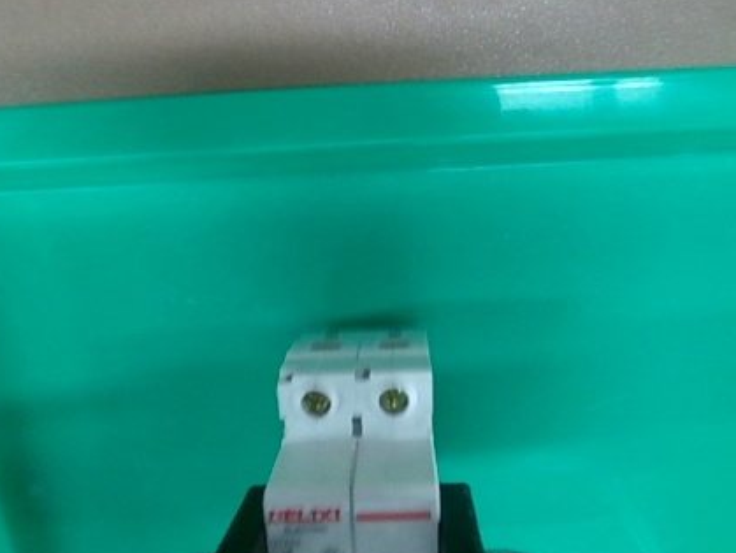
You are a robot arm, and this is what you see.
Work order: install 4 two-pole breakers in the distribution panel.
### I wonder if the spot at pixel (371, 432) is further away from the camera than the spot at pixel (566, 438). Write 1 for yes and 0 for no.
0

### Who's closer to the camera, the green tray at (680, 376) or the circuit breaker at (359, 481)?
the circuit breaker

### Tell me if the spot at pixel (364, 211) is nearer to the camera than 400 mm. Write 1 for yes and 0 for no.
1

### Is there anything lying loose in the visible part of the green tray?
No, the visible part of the tray looks empty apart from what is at the gripper.

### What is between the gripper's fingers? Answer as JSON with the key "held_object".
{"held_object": "white circuit breaker"}

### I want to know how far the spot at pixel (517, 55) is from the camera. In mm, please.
181 mm

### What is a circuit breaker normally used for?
Cutting off power during an electrical overload or fault

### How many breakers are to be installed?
4 breakers

